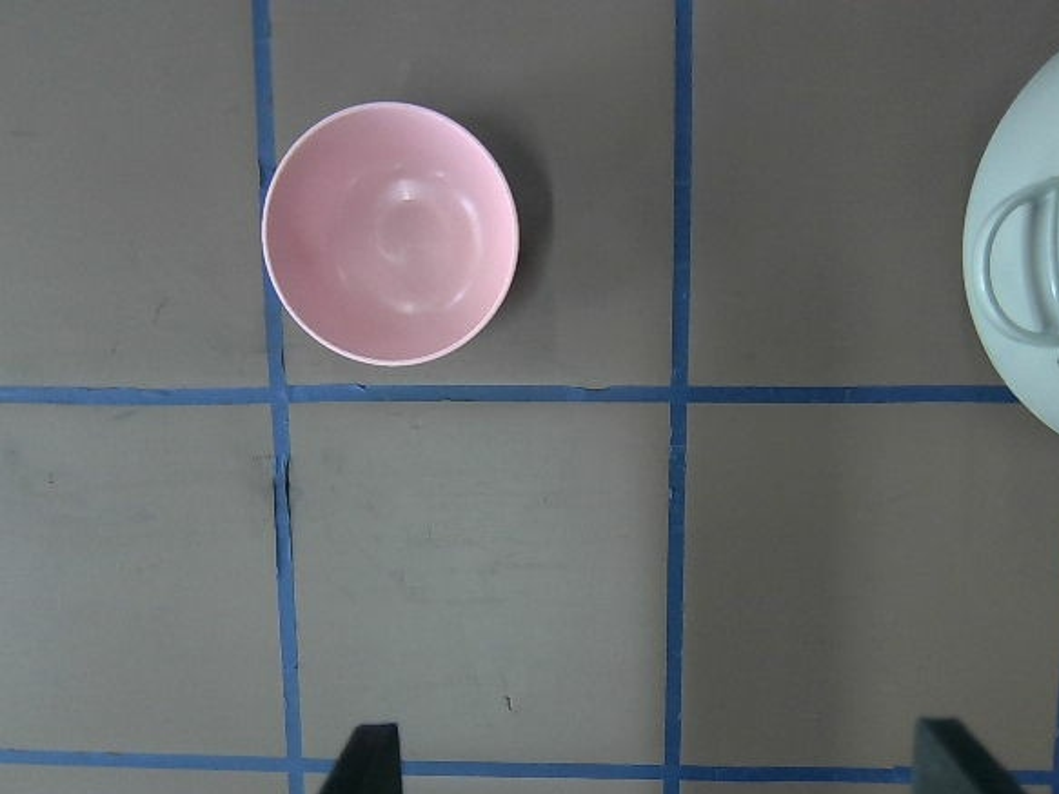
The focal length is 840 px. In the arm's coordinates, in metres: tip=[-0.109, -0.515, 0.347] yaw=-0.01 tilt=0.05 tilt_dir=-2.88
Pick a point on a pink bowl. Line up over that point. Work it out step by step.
Pink bowl: pixel (391, 231)
Spot straight below the gripper: (632, 467)
Error right in the picture ≈ -0.138 m
Error up in the picture ≈ 0.138 m
Picture right, in the arm's axes = (cos(yaw), sin(yaw)) = (cos(-0.01), sin(-0.01)) = (1.000, -0.010)
Picture up, in the arm's axes = (-sin(yaw), cos(yaw)) = (0.010, 1.000)
Move = error right × picture right + error up × picture up = -0.138 × (1.000, -0.010) + 0.138 × (0.010, 1.000) = (-0.137, 0.139) m
Goal = tip + move = (-0.109, -0.515) + (-0.137, 0.139) = (-0.246, -0.376) m
Distance to move = √((-0.137)² + 0.139²) = 0.195 m
Lined up already (within 0.02 m)? 0.195 ≥ 0.02, so no
